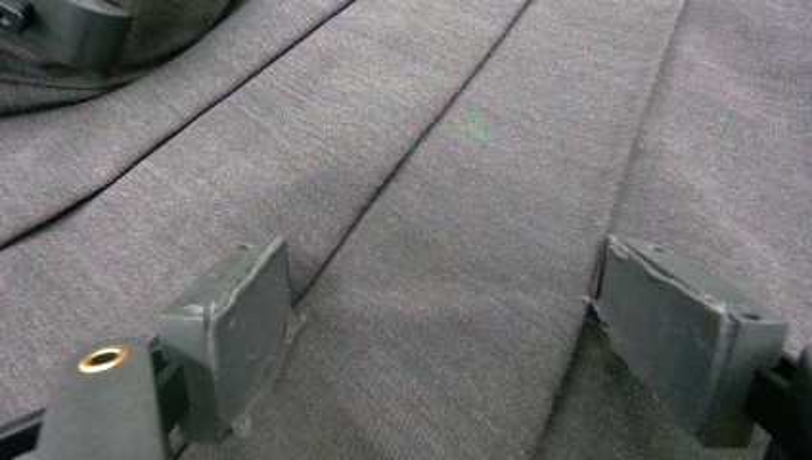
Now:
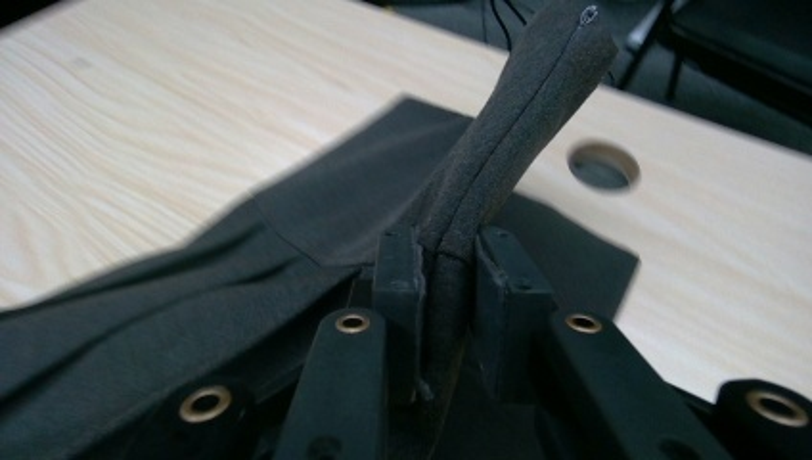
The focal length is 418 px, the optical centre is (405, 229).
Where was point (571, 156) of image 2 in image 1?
out of view
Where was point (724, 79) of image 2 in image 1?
out of view
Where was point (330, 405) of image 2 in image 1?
on the gripper
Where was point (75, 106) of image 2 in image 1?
out of view
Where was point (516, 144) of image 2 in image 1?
moved
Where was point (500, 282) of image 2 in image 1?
on the gripper
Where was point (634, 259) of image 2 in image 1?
out of view
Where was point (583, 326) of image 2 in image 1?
on the gripper
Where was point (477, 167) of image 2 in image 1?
moved
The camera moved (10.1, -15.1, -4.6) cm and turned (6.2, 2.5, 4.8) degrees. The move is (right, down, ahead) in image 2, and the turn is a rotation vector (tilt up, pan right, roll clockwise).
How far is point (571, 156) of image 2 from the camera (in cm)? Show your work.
In image 1: out of view, so can't triangulate
Depth: about 29.9 cm
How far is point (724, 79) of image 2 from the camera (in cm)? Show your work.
In image 1: out of view, so can't triangulate
Depth: about 75.7 cm
